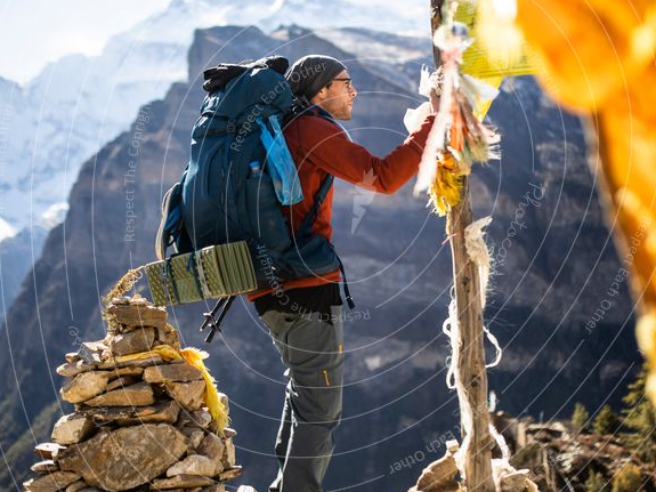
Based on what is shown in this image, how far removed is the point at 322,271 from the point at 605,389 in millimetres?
50318

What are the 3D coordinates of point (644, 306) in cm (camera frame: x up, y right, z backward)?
(-40, 209, -487)

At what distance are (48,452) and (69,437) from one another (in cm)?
16

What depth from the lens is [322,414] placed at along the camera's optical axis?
12.4 feet

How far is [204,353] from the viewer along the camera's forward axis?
4.70 m

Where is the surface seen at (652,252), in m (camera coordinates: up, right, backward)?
(-0.05, 2.23, -5.07)

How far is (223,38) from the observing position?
256ft

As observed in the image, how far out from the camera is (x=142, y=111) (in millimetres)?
7651

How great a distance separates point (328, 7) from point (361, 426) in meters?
45.5

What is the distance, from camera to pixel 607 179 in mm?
5272

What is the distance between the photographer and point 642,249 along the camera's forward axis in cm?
509

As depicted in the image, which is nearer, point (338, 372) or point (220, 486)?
point (338, 372)

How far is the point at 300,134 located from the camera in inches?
146

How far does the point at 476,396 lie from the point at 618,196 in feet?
6.01

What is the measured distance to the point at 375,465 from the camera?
230 feet

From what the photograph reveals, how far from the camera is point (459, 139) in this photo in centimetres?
380

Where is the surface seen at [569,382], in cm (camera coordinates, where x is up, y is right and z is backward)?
(-946, 1671, -5126)

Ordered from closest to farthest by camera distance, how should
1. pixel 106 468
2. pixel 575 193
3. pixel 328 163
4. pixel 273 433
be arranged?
pixel 328 163 → pixel 106 468 → pixel 575 193 → pixel 273 433

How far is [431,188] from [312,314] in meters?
1.04

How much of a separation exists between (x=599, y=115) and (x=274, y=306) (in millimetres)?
2753

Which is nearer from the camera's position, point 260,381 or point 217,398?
point 217,398

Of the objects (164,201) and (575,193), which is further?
(575,193)

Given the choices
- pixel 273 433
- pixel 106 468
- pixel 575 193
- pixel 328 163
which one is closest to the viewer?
pixel 328 163
